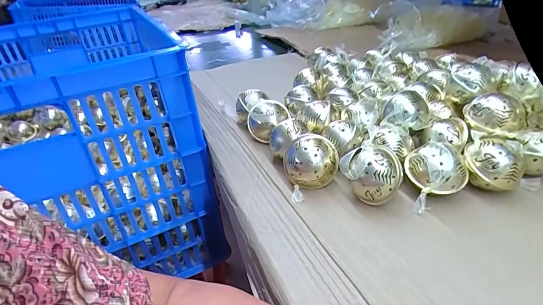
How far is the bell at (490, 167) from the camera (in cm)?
35.6
